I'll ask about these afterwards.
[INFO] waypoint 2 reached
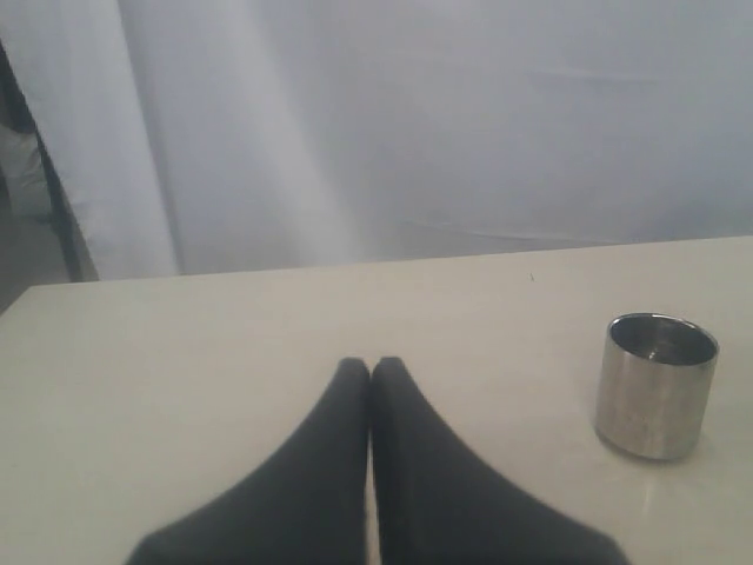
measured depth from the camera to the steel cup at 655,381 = 399 millimetres.
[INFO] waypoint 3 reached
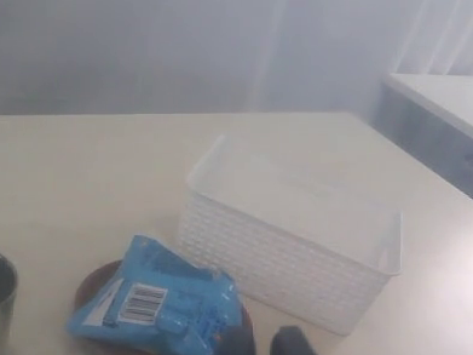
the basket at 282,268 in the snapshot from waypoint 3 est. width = 195 millimetres.
